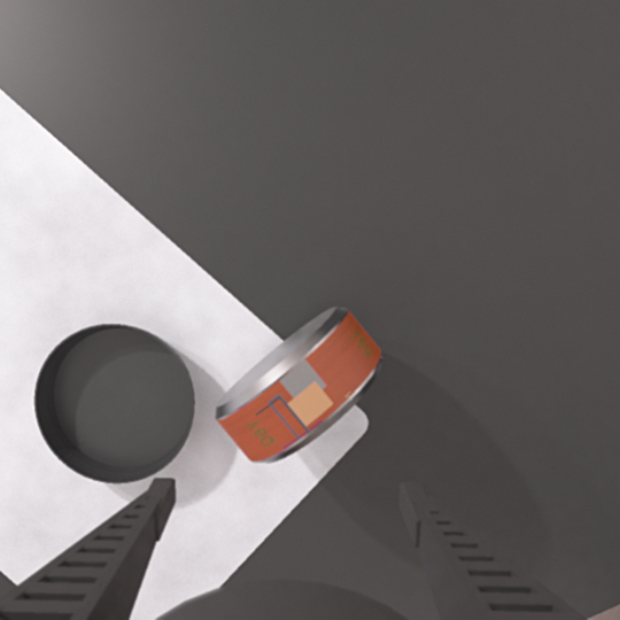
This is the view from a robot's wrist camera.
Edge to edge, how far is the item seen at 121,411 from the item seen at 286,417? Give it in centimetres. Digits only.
2.1

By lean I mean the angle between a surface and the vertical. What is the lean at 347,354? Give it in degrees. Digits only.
46

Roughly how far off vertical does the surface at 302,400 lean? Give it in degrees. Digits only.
87

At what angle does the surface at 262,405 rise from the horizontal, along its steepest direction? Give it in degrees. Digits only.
17

